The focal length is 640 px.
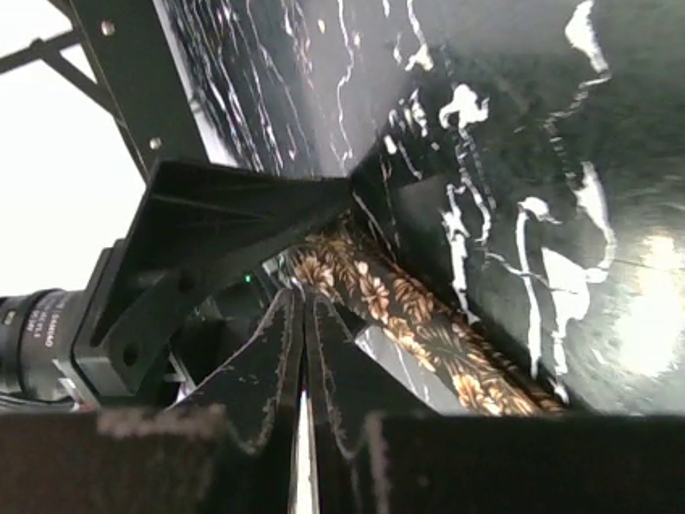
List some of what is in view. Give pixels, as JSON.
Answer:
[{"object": "tie", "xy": [420, 325]}]

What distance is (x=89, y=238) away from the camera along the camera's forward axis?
893mm

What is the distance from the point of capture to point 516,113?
136 mm

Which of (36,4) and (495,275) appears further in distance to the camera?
(36,4)

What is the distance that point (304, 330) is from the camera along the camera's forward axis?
11.6 cm

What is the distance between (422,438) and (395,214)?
0.660 feet

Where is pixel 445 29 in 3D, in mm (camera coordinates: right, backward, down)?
(24, -145, -53)

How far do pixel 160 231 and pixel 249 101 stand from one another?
0.175 m

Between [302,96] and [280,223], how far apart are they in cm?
6.6

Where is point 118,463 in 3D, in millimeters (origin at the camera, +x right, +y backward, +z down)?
(-12, -33, 11)

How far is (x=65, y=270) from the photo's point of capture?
0.903m

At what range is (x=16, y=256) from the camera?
2.814ft

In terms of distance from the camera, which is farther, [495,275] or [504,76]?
[495,275]

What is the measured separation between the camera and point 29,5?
0.681m

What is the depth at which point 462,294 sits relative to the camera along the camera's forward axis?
21.0 cm

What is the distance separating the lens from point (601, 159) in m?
0.118

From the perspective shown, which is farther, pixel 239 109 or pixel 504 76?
pixel 239 109

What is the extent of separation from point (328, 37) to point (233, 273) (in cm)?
8.9
